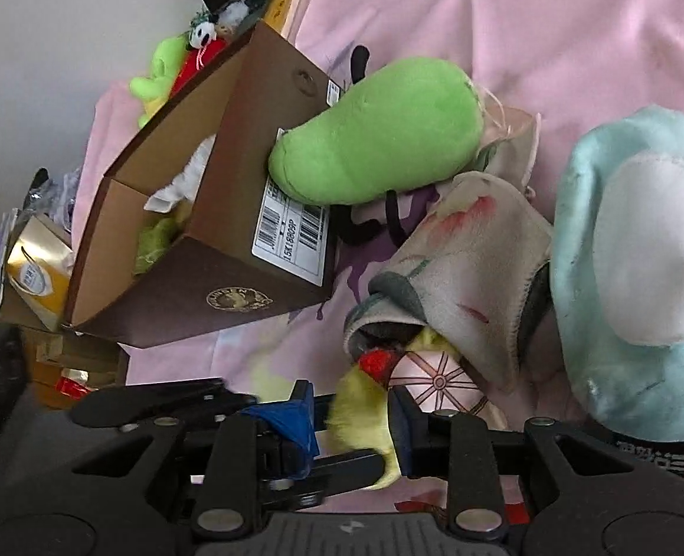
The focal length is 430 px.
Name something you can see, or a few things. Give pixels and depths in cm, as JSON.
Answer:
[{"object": "box", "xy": [213, 278], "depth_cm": 25.8}, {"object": "mint plush", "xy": [643, 267], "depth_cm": 9.8}]

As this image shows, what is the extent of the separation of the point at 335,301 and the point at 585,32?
245 mm

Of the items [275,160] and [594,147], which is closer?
[594,147]

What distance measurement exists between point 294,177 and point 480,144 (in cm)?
10.7

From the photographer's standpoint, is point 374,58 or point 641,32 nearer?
point 641,32

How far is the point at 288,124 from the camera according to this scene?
0.30 metres

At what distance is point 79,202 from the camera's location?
81.6 cm

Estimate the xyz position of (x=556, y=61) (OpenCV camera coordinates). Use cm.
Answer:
(13.3, -13.7, 22.6)

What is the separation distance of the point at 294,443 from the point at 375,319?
3.51 inches

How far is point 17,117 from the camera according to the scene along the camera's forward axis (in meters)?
0.94

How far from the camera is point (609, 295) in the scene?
106 millimetres

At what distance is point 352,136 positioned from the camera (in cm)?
22.9

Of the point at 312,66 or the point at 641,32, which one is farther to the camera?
the point at 312,66

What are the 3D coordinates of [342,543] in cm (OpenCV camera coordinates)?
(0.0, 3.6, 5.2)

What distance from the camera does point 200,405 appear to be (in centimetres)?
20.6

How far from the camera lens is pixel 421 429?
9.6 cm

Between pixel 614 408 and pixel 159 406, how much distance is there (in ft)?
0.64

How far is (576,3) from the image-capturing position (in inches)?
8.89
